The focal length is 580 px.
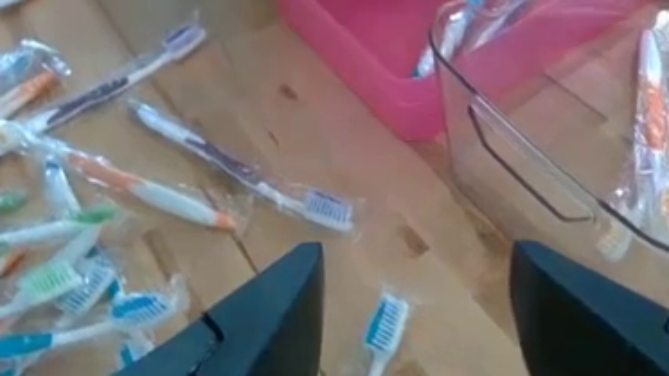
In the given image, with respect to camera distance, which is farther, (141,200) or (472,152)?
(141,200)

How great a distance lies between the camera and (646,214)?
0.302 metres

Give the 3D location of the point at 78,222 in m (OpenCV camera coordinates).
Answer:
(-0.147, 0.019, 0.349)

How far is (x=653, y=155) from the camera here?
1.020ft

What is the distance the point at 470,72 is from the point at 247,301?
0.928 ft

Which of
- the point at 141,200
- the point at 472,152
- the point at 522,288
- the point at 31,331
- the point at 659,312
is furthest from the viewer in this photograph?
the point at 141,200

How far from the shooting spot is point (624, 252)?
306 millimetres

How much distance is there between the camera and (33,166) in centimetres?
39.5

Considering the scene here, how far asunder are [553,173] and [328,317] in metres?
0.143

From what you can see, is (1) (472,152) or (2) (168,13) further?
(2) (168,13)

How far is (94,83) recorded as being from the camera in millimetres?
432

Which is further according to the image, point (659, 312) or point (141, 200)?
point (141, 200)

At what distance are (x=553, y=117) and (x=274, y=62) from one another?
197 mm

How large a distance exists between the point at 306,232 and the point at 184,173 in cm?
9.3

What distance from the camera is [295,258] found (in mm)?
97

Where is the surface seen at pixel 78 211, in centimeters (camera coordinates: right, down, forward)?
(-15.4, 1.4, 36.5)

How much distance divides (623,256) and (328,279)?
0.160 metres

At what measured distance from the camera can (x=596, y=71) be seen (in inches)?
14.89

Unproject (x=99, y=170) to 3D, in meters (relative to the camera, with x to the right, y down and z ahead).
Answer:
(-0.147, -0.012, 0.382)

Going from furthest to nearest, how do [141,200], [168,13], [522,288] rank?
[168,13] → [141,200] → [522,288]

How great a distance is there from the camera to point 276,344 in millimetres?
70

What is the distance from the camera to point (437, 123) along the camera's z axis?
0.355m

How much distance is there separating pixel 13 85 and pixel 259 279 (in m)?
0.412
